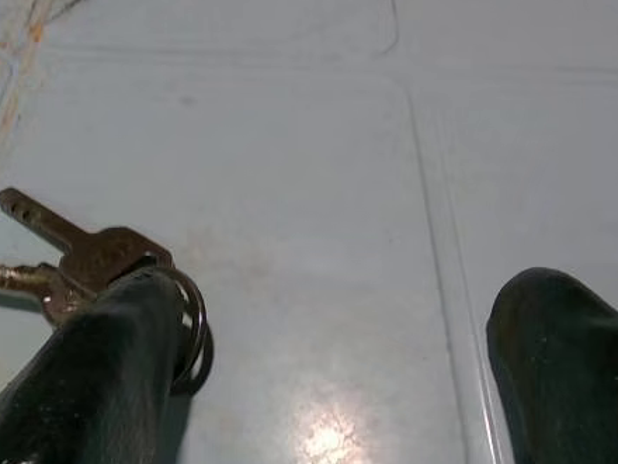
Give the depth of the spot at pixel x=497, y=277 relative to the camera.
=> 0.114 m
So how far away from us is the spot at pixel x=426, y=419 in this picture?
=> 0.099 m
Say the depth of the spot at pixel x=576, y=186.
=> 0.127 m
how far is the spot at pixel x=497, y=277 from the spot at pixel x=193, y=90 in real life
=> 0.088 m
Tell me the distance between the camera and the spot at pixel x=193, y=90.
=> 0.146 m
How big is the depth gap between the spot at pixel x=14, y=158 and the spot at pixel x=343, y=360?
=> 0.030 m
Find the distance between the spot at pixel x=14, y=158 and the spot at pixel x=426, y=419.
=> 0.111 m
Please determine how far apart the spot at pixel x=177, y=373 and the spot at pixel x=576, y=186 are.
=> 0.094 m
